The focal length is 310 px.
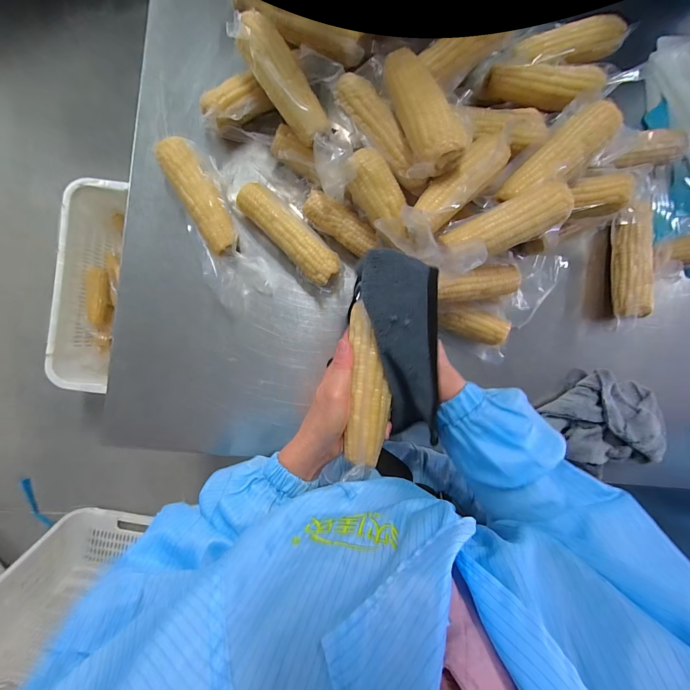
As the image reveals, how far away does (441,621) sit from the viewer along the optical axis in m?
0.15

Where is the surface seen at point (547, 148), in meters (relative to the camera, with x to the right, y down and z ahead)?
(0.246, -0.240, 0.382)

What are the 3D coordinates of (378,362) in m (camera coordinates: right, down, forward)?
(0.033, 0.018, 0.316)

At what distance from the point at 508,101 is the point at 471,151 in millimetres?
189

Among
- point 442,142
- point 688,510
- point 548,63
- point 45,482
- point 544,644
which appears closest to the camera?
point 544,644

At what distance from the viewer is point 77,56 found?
119.4 centimetres

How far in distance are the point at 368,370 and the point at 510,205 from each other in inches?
9.83

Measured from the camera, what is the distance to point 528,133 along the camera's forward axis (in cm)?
40.1

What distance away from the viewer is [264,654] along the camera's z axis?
168 millimetres

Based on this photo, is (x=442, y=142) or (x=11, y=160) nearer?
(x=442, y=142)

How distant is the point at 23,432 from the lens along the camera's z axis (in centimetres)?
116.8

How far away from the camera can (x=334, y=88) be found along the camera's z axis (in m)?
0.38

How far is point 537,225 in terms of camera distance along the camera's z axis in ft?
1.15

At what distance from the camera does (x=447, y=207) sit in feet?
1.14

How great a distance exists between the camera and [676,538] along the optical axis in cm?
87.1

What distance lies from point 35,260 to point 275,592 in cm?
154.9

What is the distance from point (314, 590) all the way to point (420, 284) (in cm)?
24.8

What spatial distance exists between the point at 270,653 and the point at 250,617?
0.94 inches

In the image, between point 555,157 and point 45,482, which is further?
point 45,482

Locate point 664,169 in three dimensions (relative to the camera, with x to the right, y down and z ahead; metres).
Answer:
(0.509, -0.279, 0.501)

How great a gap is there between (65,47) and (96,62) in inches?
3.54

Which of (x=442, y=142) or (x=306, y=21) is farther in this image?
(x=306, y=21)

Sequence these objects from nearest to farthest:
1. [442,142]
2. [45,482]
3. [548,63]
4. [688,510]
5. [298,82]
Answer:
[442,142], [298,82], [548,63], [688,510], [45,482]
